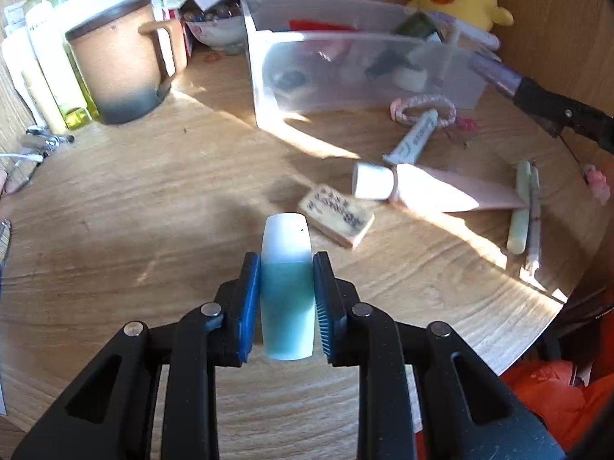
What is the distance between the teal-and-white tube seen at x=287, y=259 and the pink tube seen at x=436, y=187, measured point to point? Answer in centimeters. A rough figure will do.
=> roughly 10 centimeters
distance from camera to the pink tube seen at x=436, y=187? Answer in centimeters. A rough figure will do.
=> Its depth is about 14 centimeters.
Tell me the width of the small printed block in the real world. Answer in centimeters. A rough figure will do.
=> Something like 3 centimeters.
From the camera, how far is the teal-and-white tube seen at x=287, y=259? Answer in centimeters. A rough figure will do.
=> Approximately 11 centimeters.
